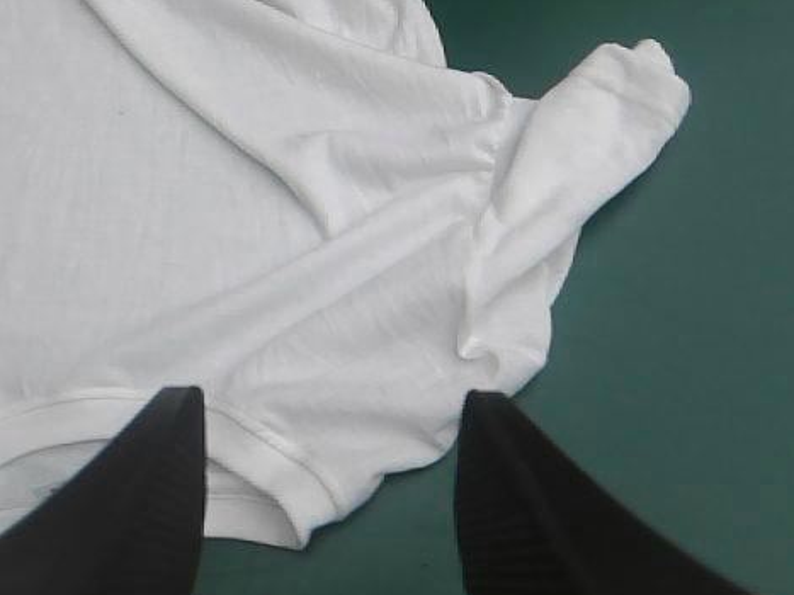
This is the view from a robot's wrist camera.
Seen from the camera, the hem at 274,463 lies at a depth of 35.0 cm.
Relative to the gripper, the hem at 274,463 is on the left.
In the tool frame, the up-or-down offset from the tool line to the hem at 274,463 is 14.3 cm down.
